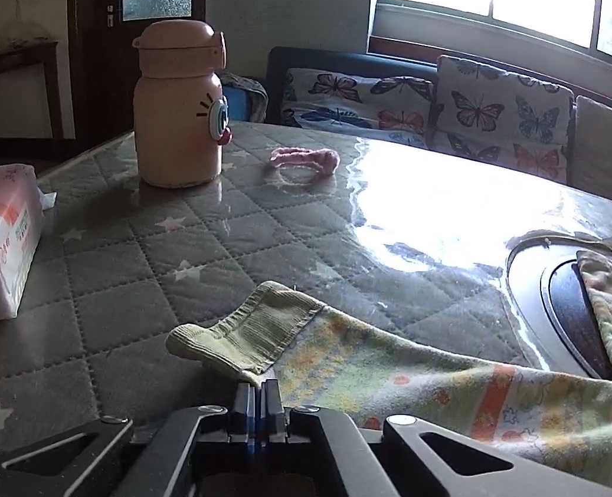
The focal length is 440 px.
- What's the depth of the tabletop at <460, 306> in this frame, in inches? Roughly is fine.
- 11 in
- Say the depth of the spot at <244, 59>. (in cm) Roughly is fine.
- 196 cm
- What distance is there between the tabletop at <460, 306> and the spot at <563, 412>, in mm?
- 100 mm
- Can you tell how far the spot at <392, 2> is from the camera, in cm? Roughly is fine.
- 233 cm
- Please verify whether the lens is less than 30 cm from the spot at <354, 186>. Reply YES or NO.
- NO
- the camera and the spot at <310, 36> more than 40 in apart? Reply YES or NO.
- YES
